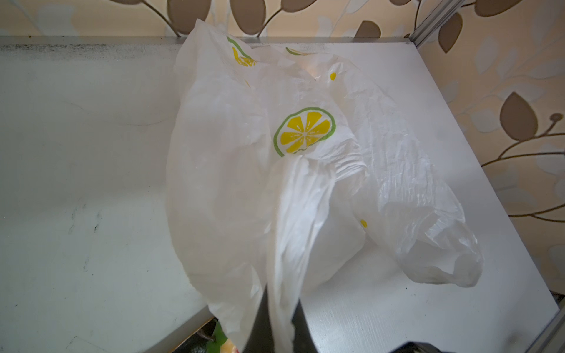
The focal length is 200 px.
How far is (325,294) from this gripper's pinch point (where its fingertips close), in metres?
0.248

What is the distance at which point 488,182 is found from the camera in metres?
0.494

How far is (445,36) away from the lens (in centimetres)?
56.6

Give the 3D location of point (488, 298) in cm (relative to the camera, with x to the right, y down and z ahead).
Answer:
(40.4, 22.4, 38.5)

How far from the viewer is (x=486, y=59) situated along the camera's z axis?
19.77 inches

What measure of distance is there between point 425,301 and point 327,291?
191mm

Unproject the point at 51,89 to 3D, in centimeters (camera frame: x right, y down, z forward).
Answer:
(-32.6, -11.4, 27.8)

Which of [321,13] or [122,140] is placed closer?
[122,140]

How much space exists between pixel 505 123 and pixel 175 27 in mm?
783

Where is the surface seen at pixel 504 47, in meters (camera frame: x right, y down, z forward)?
(0.532, -0.288, 0.471)

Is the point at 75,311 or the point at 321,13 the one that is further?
the point at 321,13

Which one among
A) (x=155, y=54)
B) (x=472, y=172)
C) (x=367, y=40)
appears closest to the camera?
(x=155, y=54)

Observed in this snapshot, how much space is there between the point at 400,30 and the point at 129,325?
83.8 cm

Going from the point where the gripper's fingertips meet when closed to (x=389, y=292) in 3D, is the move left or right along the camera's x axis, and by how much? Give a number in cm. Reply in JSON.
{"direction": "right", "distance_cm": 18.2}

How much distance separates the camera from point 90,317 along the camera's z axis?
222 millimetres

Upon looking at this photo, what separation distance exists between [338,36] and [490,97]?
1.376 feet

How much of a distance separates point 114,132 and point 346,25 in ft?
1.776

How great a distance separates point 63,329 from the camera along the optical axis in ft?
0.699

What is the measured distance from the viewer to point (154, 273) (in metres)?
0.250

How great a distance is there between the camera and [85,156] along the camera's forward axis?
0.871ft

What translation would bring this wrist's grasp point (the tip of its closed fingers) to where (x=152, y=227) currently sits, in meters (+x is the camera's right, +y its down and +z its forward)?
(-0.173, 0.013, 0.169)

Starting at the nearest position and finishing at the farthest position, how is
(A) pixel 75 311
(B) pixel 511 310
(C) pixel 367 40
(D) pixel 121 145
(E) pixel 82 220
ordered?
(A) pixel 75 311, (E) pixel 82 220, (D) pixel 121 145, (B) pixel 511 310, (C) pixel 367 40

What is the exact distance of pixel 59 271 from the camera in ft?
0.740

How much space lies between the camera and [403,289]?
34.1 centimetres

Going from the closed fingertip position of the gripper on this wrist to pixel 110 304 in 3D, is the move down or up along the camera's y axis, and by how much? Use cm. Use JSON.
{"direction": "down", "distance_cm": 8.9}

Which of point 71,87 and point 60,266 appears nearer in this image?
point 60,266

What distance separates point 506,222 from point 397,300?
38.0cm
